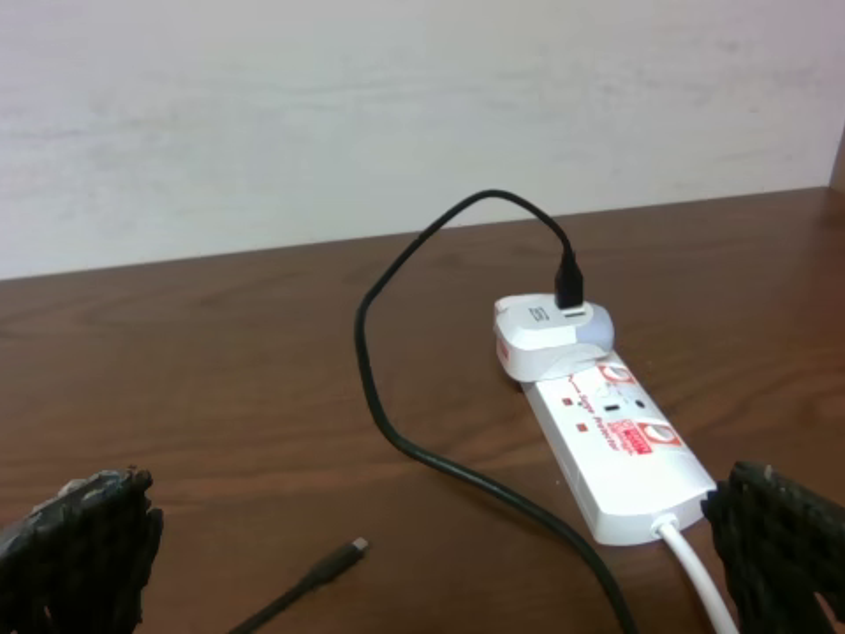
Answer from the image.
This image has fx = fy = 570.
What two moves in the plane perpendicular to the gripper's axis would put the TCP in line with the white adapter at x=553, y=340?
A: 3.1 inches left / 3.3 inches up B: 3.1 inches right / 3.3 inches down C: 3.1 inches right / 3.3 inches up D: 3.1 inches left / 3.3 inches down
B

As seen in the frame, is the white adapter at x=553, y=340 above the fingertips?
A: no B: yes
B

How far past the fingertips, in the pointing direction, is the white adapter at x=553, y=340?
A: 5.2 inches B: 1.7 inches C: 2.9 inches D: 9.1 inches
D

